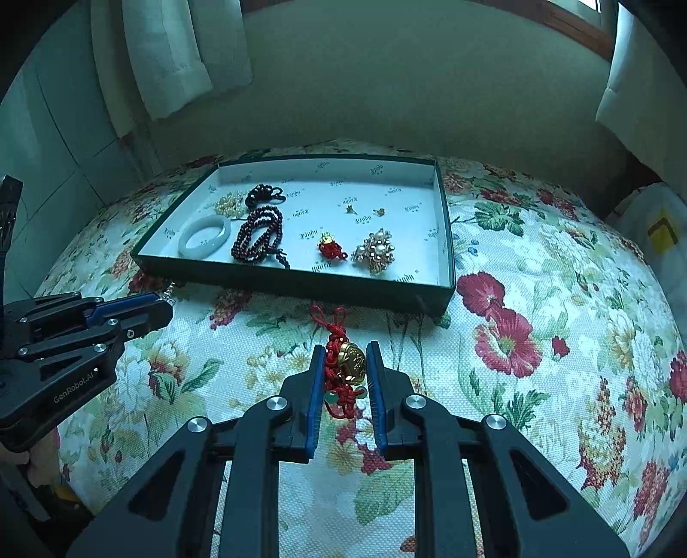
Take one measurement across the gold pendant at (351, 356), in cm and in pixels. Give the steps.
Real size ≈ 1.9 cm
Endpoints: (351, 342), (351, 384)
Size in pixels = 384 - 342 = 42 px
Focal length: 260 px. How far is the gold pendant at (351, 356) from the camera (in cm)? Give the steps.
Distance from the camera = focal length * real size / size in pixels = 260 * 1.9 / 42 = 11.8 cm
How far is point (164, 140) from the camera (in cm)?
55.3
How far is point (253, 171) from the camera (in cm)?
35.0
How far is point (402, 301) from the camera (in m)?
0.187
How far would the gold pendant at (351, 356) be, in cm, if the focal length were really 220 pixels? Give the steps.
Distance from the camera = focal length * real size / size in pixels = 220 * 1.9 / 42 = 10.0 cm
